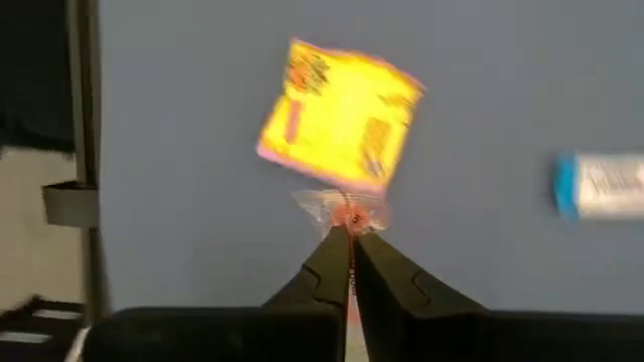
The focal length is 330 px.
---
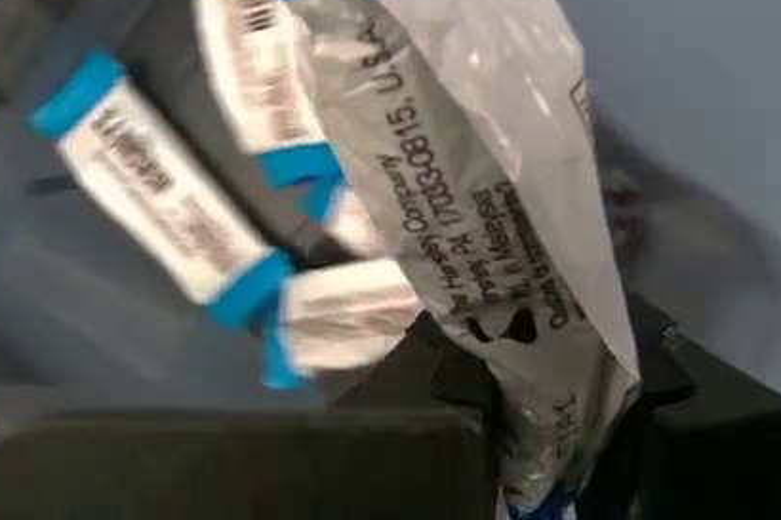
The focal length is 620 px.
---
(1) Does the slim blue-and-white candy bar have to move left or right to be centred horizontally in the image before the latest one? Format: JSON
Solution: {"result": "left"}
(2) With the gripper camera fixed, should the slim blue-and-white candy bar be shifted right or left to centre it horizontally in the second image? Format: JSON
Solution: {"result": "right"}
